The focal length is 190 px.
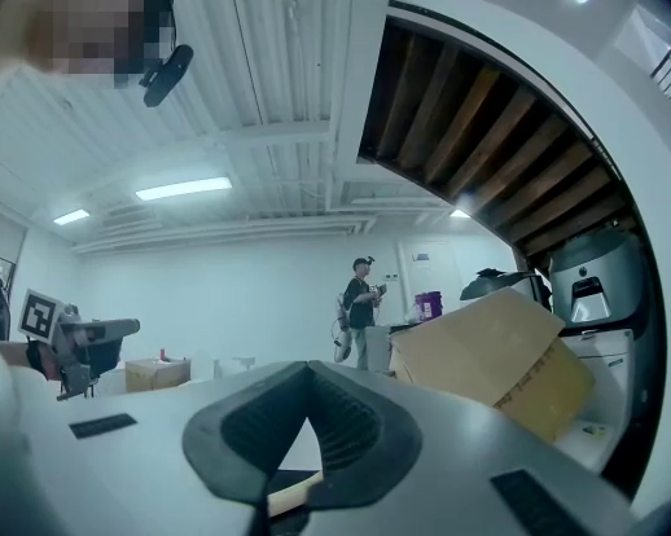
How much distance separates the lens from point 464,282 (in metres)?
3.190

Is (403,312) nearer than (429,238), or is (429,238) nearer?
(403,312)

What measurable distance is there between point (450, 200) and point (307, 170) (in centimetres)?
163.9

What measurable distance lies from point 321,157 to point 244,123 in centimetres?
91.3

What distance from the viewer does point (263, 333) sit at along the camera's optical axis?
261.8 centimetres

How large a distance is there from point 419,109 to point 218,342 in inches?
142.40

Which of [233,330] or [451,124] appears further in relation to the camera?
[233,330]

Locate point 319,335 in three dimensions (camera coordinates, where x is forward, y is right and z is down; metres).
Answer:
(2.712, -0.220, 0.976)

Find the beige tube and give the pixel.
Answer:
(290, 492)

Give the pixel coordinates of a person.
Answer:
(358, 304)

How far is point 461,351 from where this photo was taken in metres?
0.420

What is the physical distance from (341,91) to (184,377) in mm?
3586

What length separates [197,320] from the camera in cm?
252.2

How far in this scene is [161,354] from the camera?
6.475 feet

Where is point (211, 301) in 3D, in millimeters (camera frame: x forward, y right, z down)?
(2636, -1893, 525)

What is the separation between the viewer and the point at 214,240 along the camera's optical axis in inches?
112.83

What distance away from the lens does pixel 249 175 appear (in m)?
2.147

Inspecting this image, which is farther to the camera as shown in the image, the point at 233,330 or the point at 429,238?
the point at 429,238

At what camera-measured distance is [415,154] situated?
5.428 feet
